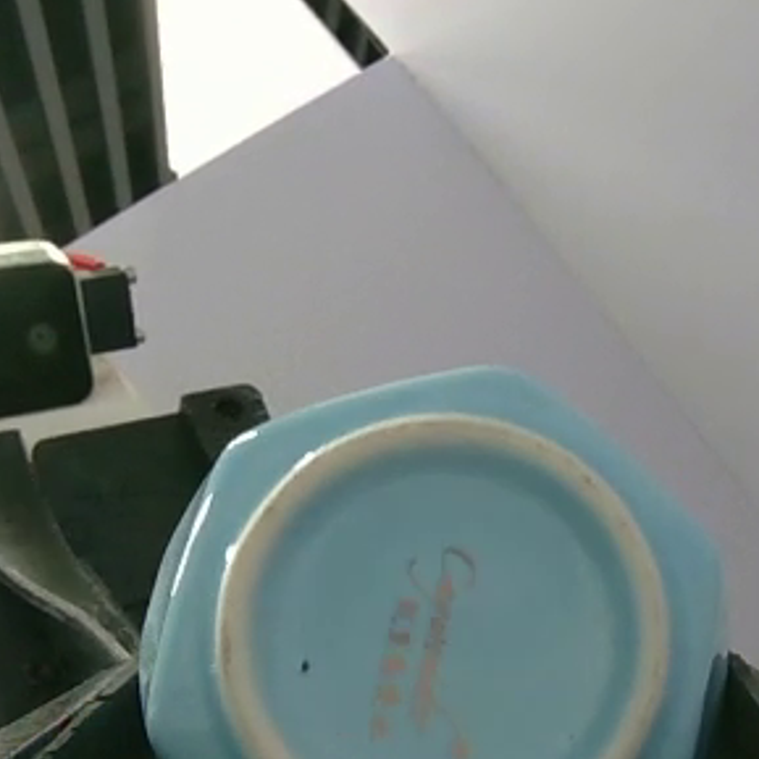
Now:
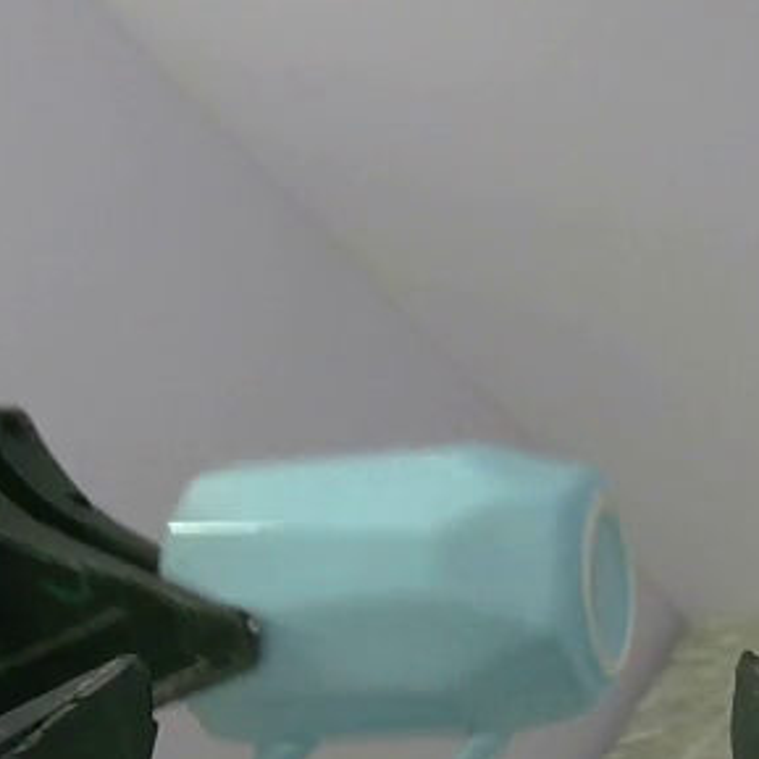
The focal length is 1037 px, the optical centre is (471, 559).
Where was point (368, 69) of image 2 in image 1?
out of view
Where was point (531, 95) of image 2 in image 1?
out of view
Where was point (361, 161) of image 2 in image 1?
out of view
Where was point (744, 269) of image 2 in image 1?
out of view
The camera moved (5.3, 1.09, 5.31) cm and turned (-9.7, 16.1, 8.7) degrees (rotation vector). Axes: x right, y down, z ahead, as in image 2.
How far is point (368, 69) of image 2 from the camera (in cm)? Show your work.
Same point in image 1: out of view, so can't triangulate
Estimated depth ≈ 63.3 cm
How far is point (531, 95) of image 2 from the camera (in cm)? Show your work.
Same point in image 1: out of view, so can't triangulate
Estimated depth ≈ 57.1 cm
